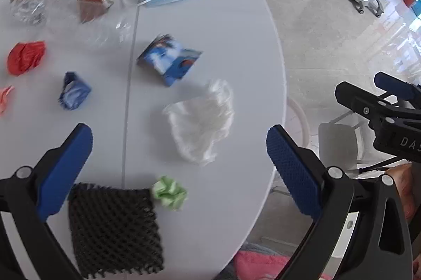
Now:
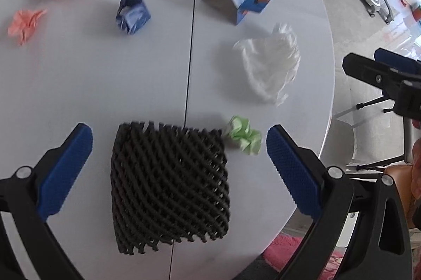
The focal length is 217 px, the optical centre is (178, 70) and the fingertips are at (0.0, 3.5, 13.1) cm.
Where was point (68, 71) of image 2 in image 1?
[32, 141]
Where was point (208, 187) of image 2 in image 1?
[137, 235]
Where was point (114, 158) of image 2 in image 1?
[69, 209]
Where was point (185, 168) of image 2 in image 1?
[118, 220]
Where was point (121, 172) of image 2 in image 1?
[73, 220]
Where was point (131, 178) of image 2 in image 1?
[80, 225]
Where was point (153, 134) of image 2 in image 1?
[93, 194]
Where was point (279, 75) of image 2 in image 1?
[208, 135]
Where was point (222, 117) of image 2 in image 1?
[154, 176]
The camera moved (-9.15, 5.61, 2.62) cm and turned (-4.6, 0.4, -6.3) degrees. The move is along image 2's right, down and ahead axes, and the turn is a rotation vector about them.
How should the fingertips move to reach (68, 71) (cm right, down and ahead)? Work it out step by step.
In image 1: (32, 141)
Lens distortion: too large to triangulate
Estimated depth ~ 22.4 cm
Right of the camera ~ -12.6 cm
Down from the camera ~ 0.2 cm
From the fingertips = (right, down, depth) - fingertips = (-12.6, 0.2, 22.4) - (0.0, 3.5, 13.1) = (-12.6, -3.3, 9.3) cm
Between the fingers? no
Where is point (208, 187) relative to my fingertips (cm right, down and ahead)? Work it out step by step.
In image 1: (137, 235)
Lens distortion: too large to triangulate
Estimated depth ~ 17.2 cm
Right of the camera ~ 2.7 cm
Down from the camera ~ 10.6 cm
From the fingertips = (right, down, depth) - fingertips = (2.7, 10.6, 17.2) - (0.0, 3.5, 13.1) = (2.7, 7.1, 4.1) cm
Between the fingers? no
